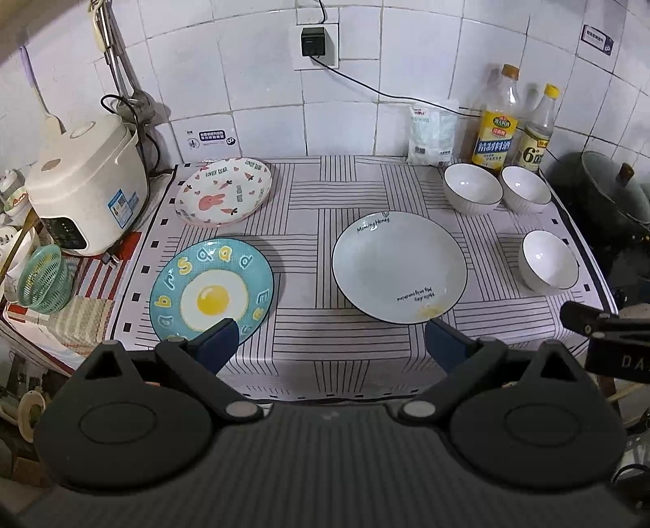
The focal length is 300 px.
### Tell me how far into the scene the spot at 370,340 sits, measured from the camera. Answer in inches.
16 in

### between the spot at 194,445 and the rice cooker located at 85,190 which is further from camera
the rice cooker located at 85,190

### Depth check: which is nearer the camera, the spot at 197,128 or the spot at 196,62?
the spot at 196,62

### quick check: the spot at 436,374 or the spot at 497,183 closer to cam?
the spot at 436,374

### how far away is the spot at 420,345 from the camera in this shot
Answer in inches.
16 in

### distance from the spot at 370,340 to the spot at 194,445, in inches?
15 in

